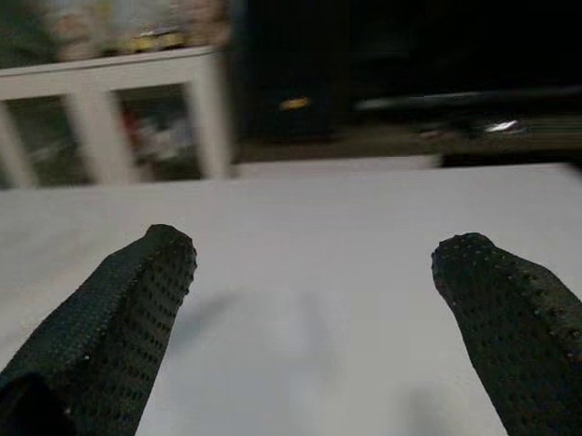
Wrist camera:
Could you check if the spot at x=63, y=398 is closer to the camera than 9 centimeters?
Yes.

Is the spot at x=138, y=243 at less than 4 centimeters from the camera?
No.

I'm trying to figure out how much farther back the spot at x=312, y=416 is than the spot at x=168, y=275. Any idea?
About 13.6 centimeters.

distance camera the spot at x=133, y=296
About 6.8 centimeters.

